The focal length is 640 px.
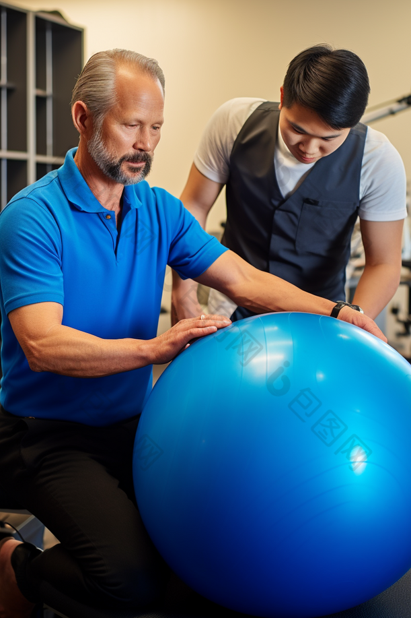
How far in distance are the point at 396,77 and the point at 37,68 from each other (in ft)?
7.57

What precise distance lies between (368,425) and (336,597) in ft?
0.82

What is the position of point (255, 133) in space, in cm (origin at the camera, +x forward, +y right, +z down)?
(158, 12, -43)

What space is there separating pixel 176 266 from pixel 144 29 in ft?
13.3

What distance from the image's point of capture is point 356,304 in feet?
5.34

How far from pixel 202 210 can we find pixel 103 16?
3950mm

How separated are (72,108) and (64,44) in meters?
2.43

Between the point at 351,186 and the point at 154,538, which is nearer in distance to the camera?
the point at 154,538

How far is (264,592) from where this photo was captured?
0.88m

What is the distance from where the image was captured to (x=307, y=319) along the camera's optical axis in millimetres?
992

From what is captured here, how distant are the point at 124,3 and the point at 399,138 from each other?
2.37 metres

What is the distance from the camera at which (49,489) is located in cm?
113

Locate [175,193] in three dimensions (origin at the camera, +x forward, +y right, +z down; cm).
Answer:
(498, -24, -90)

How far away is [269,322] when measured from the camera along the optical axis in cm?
99

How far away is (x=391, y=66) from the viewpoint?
4194mm

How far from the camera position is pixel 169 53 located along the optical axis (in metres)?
4.86

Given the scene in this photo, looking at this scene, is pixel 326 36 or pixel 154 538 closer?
pixel 154 538

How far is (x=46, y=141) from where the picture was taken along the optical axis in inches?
135

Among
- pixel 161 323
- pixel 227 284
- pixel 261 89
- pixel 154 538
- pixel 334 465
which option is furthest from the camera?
pixel 261 89

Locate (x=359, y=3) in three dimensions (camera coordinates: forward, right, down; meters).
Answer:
(4.21, 1.02, -2.01)

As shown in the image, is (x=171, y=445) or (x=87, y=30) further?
(x=87, y=30)

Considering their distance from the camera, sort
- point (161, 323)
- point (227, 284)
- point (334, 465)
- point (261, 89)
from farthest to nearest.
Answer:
point (261, 89)
point (161, 323)
point (227, 284)
point (334, 465)

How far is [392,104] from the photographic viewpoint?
12.3ft
